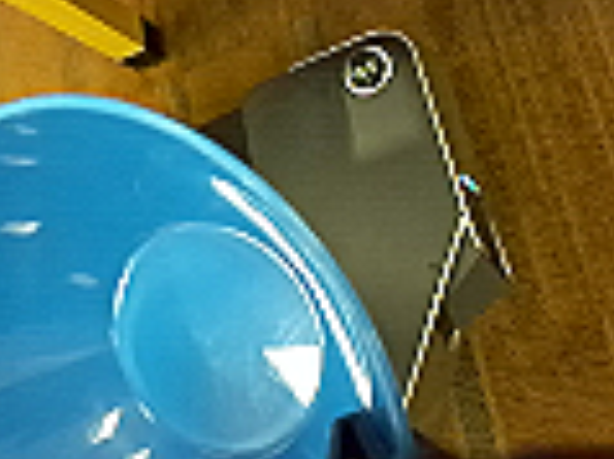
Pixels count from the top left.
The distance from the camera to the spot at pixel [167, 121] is 14 centimeters.
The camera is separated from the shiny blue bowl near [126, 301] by 19 centimeters.
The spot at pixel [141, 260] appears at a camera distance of 19 centimeters.
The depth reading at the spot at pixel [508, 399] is 72 centimeters.
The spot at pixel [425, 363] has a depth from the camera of 45 centimeters.
